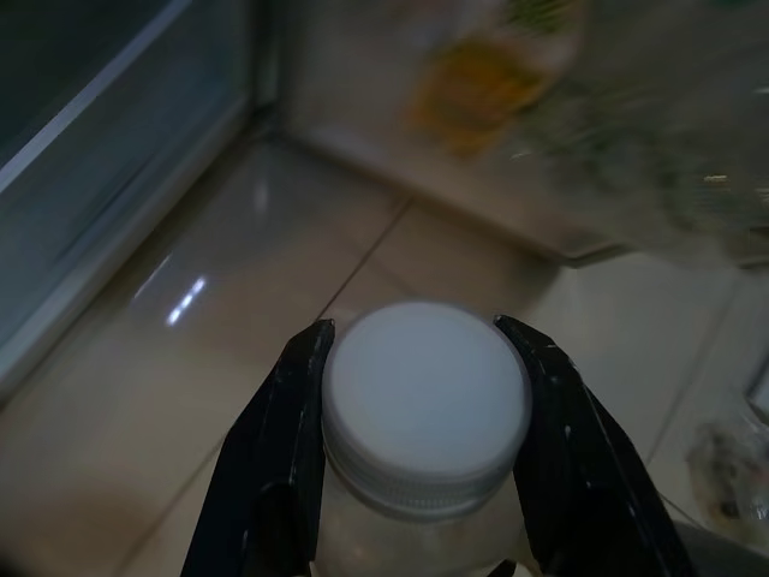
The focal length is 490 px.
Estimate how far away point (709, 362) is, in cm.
88.9
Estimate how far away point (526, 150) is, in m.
0.366
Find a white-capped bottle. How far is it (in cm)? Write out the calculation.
Position in the image: (423, 396)
Edges: (324, 437), (519, 445)
Size in the image = √((519 − 324)² + (445 − 437)²) = 195 px
True size ≈ 3.1 cm
Distance from the camera = focal length × true size ÷ size in the image = 490 × 3.1 ÷ 195 = 7.8 cm
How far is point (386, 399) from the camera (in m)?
0.078
